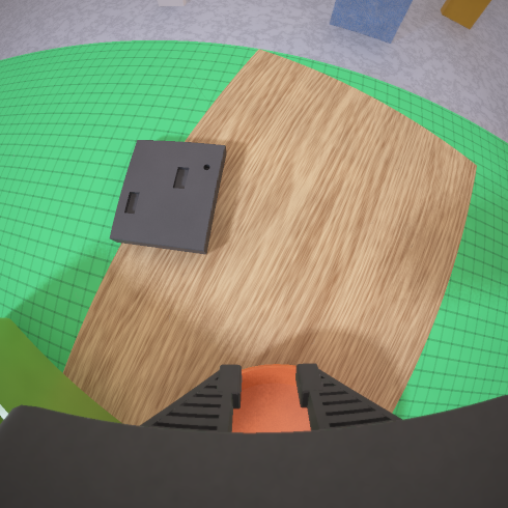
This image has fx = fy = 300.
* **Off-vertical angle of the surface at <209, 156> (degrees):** 90°
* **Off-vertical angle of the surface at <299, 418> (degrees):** 90°
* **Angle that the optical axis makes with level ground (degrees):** 79°
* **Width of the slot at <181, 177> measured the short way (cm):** 0.7 cm
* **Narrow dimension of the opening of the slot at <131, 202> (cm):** 0.7 cm
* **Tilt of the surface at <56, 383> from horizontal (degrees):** 90°
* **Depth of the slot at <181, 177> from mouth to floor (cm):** 0.3 cm
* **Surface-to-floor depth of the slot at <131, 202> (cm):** 0.3 cm
